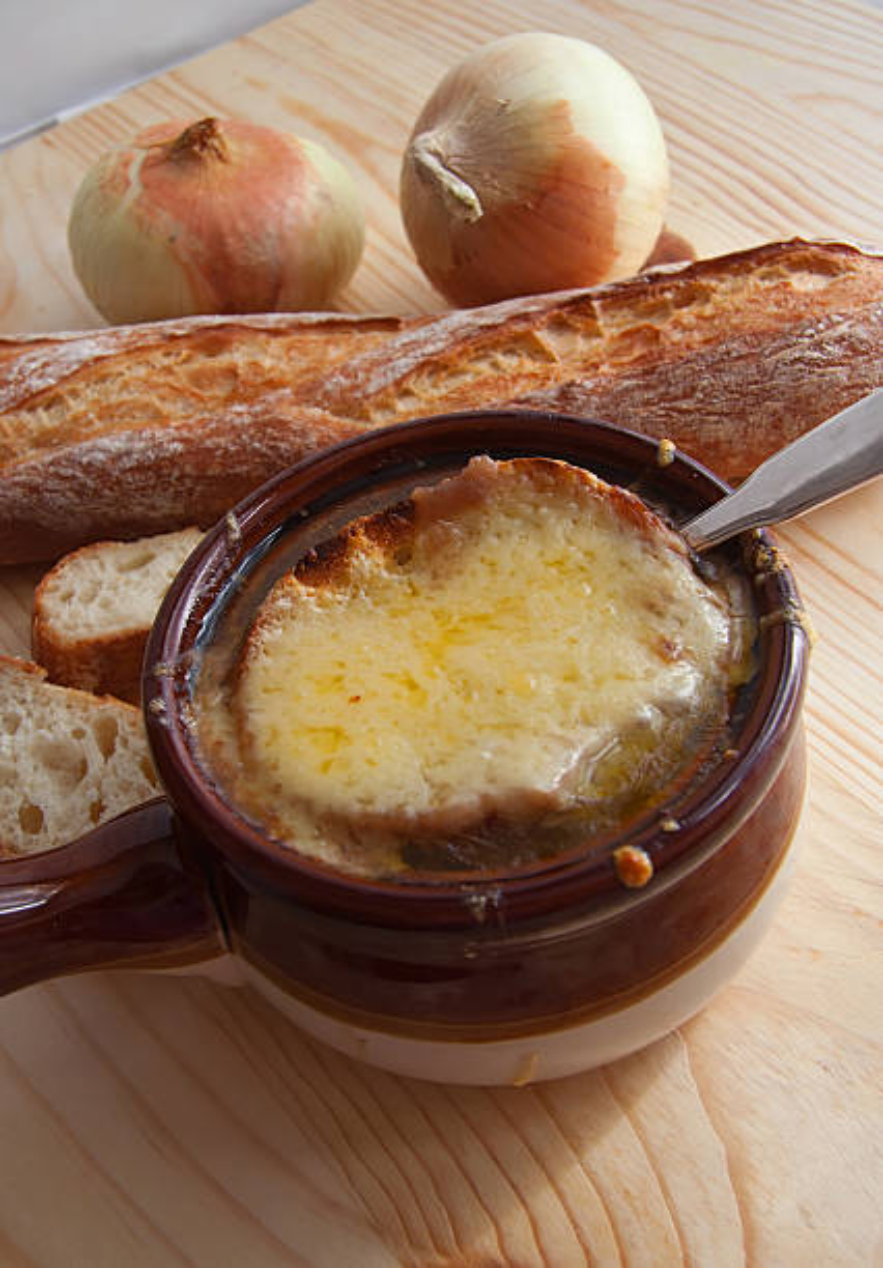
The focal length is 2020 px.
What's the biggest dimension of the onion located at 214,222?
About 7.8 cm
What's the biggest dimension of the bread slice located at 479,661?
About 8.9 cm
Does the width of the bread slice located at 479,661 exceed 12 cm? Write 1 for yes and 0 for no.
0
Which has the lower depth value, the bread slice located at 479,661 or the onion located at 214,222?
The bread slice
